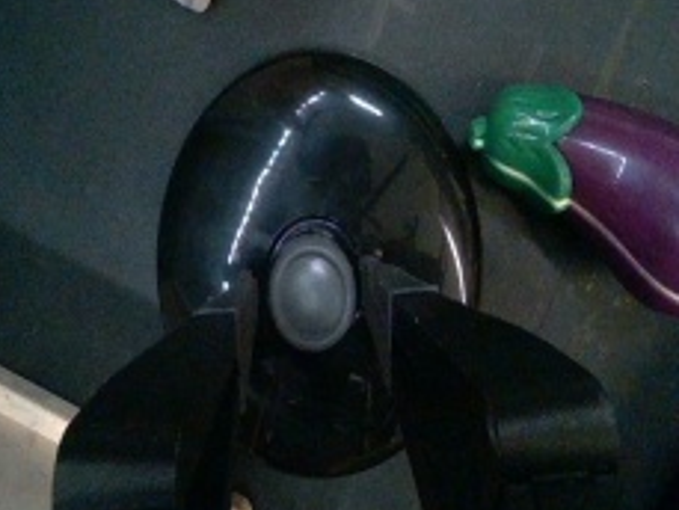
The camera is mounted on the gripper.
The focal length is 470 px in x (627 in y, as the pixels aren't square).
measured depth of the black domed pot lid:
6 in
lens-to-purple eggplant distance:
5 in
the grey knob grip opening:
1 in
